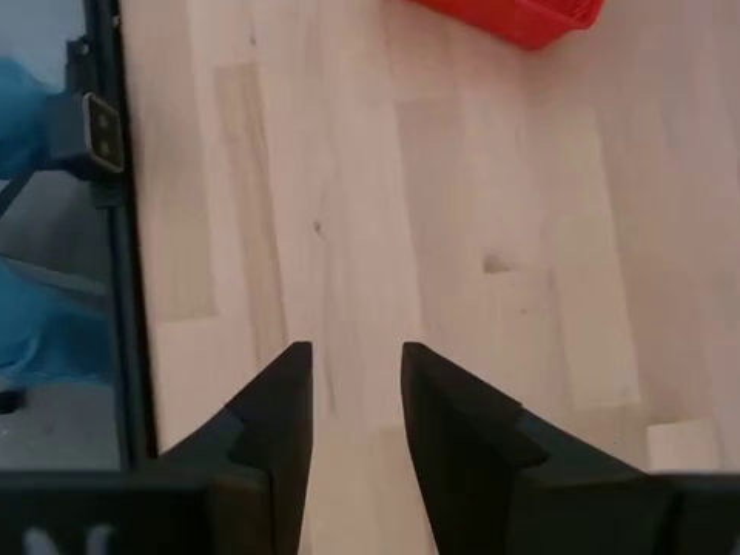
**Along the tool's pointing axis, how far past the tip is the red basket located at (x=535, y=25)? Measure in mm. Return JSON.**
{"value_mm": 273}

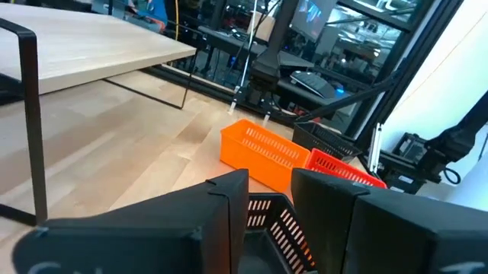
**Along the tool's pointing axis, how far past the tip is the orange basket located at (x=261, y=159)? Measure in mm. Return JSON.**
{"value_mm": 286}

